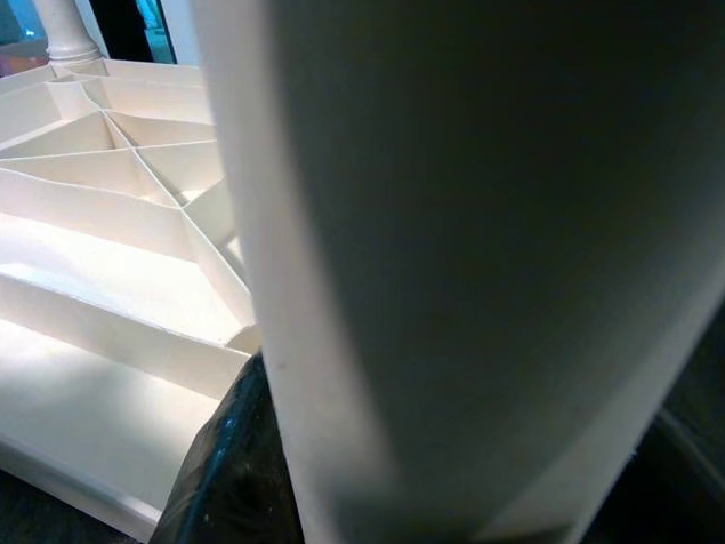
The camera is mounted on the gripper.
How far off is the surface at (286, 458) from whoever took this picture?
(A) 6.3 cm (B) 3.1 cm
A
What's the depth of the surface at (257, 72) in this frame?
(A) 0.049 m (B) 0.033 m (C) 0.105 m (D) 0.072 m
A
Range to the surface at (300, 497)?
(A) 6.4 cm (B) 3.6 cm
A
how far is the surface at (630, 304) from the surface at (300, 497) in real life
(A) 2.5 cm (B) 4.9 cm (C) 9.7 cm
B
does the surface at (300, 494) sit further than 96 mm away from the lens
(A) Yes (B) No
B
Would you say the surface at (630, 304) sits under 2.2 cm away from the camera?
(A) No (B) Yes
A
